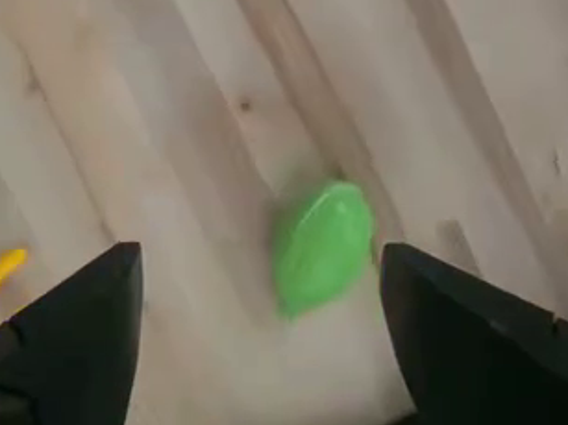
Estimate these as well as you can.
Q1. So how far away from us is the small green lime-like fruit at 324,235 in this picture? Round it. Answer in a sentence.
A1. The small green lime-like fruit at 324,235 sits 13 in from the camera.

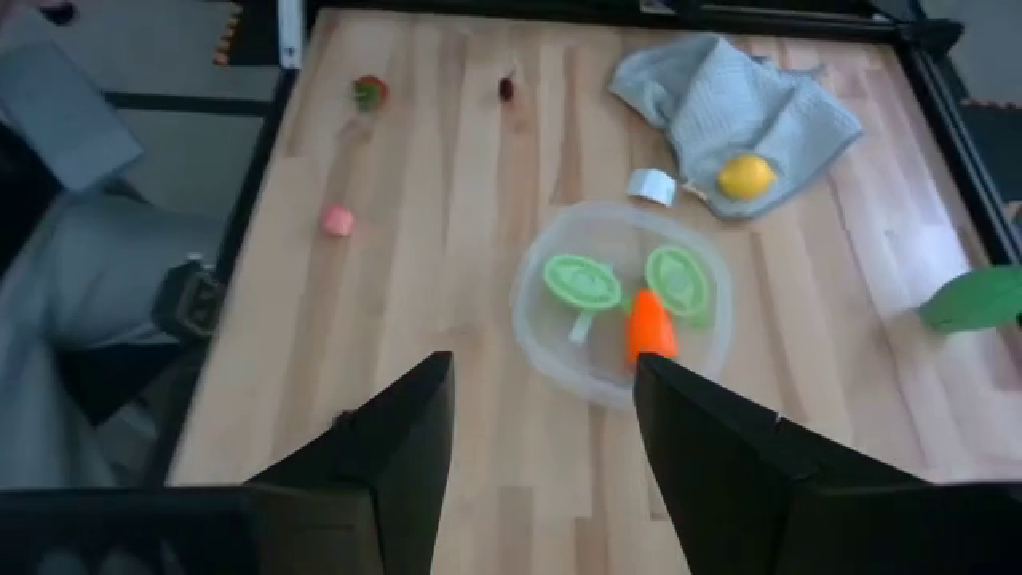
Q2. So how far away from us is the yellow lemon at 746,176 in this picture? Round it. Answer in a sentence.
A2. The yellow lemon at 746,176 sits 20 in from the camera.

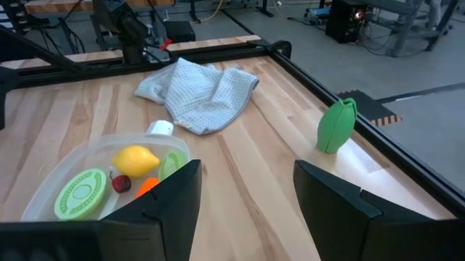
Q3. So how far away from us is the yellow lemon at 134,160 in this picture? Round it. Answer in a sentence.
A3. The yellow lemon at 134,160 sits 12 in from the camera.

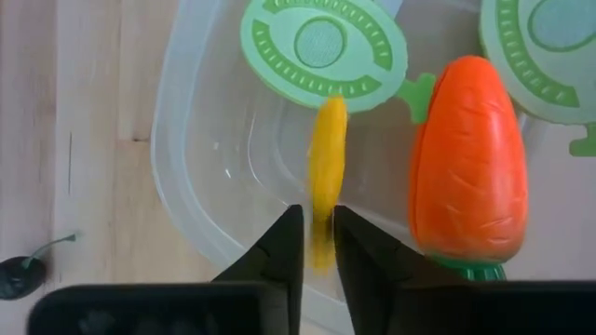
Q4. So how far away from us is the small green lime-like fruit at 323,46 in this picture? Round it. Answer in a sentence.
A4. The small green lime-like fruit at 323,46 sits 5 in from the camera.

